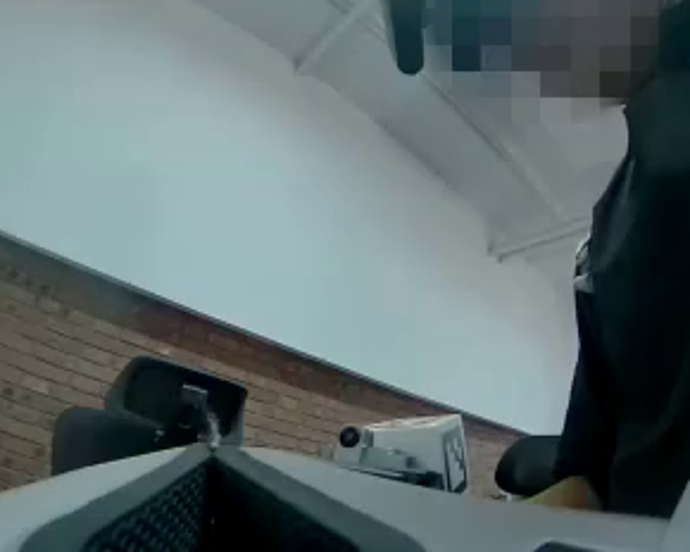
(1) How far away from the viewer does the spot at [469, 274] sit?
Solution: 296 centimeters, roughly.
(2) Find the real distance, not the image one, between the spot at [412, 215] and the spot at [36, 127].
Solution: It comes to 228 centimeters.
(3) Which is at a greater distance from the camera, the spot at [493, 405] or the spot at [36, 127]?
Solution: The spot at [493, 405] is more distant.
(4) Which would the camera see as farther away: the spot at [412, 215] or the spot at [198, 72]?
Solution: The spot at [412, 215] is further away.
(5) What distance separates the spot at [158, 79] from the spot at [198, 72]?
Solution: Around 25 centimeters, point to point.
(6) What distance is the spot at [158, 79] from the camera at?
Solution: Maybe 142 centimeters.
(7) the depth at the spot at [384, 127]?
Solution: About 258 centimeters.
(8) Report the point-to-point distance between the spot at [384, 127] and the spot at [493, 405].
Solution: I'd say 219 centimeters.
